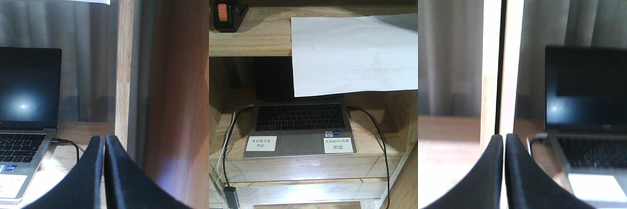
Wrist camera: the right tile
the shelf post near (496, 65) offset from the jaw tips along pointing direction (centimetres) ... 13.7
